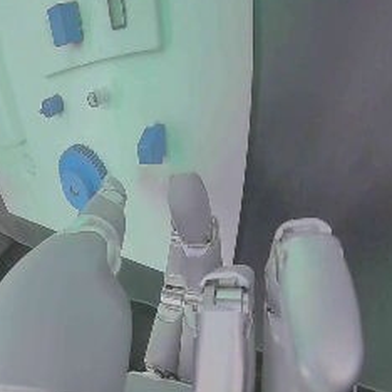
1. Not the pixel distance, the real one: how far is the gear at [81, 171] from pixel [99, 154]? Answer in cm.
2.1
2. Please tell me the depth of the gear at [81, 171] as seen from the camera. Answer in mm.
186
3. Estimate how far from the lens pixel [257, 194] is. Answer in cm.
16.2
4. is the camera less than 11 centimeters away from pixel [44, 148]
nope
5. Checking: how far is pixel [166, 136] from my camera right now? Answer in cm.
16.0
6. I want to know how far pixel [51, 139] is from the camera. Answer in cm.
20.1
